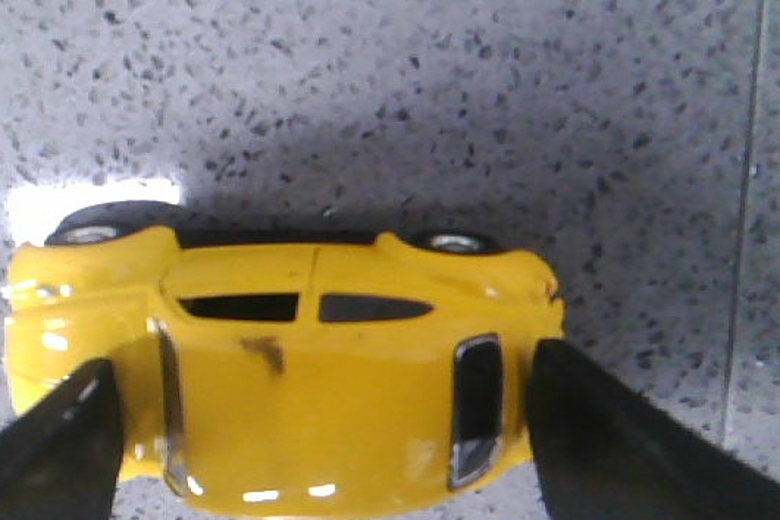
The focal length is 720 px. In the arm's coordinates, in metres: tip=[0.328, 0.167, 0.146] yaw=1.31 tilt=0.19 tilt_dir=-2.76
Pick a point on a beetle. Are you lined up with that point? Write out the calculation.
Beetle: pixel (310, 385)
Where the gripper would land: (337, 404)
Offset right in the picture: about -0.004 m
Offset up in the picture: about 0.006 m
Picture right, in the arm's axes = (cos(yaw), sin(yaw)) = (cos(1.31), sin(1.31)) = (0.258, 0.966)
Picture up, in the arm's axes = (-sin(yaw), cos(yaw)) = (-0.966, 0.258)
Move = offset right * picture right + offset up * picture up = -0.004 * (0.258, 0.966) + 0.006 * (-0.966, 0.258) = (-0.007, -0.002) m
New position = tip + move = (0.328, 0.167) + (-0.007, -0.002) = (0.321, 0.165) m
Distance to move = sqrt((-0.007)^2 + (-0.002)^2) = 0.007 m
Lined up (within 0.02 m)? 0.007 < 0.02, so yes
